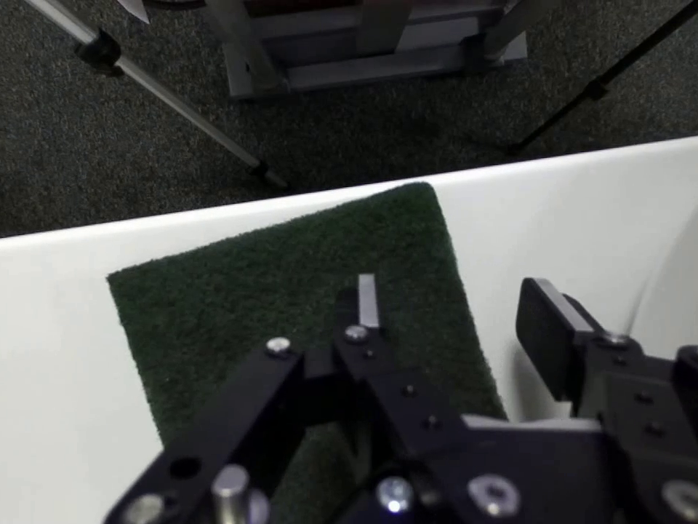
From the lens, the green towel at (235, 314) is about 17.2 cm away.
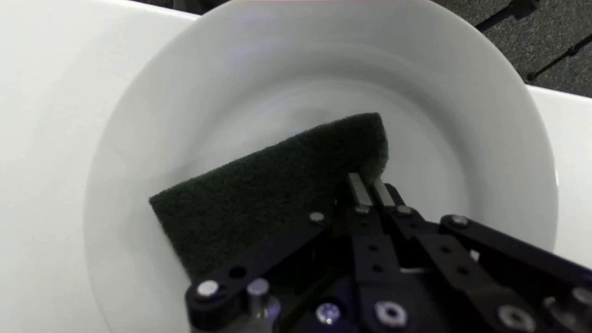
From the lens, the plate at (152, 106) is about 15.0 cm away.
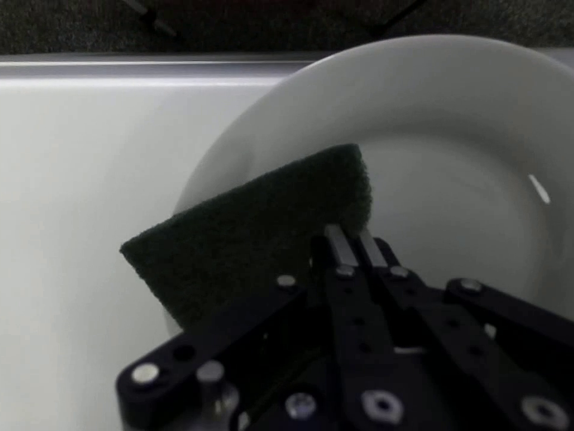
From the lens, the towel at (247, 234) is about 16.8 cm away.
